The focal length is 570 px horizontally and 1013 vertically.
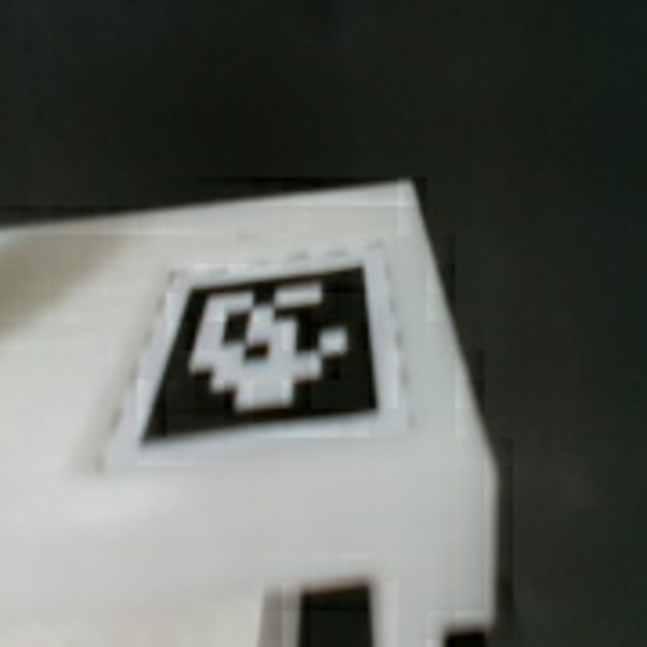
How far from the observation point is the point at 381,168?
0.141 m

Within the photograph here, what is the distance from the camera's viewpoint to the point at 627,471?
162mm

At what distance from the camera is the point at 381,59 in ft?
0.445

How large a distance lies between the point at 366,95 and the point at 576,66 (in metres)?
0.051

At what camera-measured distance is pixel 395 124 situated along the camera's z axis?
13.9 cm

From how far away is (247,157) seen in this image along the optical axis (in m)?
0.140

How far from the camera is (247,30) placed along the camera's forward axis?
13.4 cm

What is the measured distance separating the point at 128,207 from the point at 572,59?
0.362 ft

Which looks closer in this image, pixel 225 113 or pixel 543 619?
pixel 225 113

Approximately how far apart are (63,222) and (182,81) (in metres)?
0.036

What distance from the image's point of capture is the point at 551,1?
0.437 feet

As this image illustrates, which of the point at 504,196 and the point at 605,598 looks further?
the point at 605,598

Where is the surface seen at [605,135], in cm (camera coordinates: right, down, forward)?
(7.0, -2.6, 14.0)

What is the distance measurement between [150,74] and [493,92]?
0.269 feet

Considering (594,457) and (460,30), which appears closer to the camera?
(460,30)

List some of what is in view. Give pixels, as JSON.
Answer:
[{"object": "tray", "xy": [280, 359]}]

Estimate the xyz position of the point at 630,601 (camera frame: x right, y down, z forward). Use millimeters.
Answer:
(94, 48, 172)

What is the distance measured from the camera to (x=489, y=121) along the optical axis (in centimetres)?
13.9
